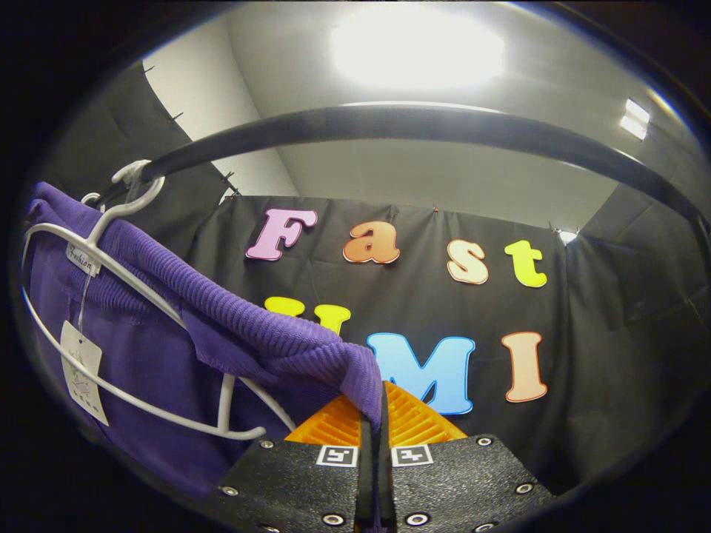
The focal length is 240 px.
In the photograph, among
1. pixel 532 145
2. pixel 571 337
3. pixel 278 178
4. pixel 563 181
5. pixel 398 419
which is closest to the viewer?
pixel 532 145

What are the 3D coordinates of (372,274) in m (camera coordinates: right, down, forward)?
(0.061, 0.032, 0.862)

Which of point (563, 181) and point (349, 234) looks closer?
point (349, 234)

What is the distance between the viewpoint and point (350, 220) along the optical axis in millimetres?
1030

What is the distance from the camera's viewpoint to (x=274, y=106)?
166.3 centimetres

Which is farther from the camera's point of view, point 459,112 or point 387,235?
point 387,235

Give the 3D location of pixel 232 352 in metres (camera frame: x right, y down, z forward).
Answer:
(-0.077, 0.059, 0.124)

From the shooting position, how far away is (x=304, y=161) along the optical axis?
240.7cm

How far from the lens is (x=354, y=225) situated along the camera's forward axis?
1013 mm

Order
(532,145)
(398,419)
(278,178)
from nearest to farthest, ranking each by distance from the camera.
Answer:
(532,145) → (398,419) → (278,178)

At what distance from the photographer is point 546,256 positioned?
83.1 cm

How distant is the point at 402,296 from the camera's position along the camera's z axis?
0.796 meters

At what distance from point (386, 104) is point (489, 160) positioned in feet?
7.732

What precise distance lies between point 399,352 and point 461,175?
213.6cm

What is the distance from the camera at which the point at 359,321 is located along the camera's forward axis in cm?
75.3

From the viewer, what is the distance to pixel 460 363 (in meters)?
0.629

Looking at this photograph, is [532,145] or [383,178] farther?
[383,178]

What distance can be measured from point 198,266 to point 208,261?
0.185ft

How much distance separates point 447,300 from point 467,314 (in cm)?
9.1

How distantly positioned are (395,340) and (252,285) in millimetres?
579

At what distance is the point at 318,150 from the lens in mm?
2223

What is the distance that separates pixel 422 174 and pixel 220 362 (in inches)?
98.40

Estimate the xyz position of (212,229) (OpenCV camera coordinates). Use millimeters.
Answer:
(-722, -210, 1023)
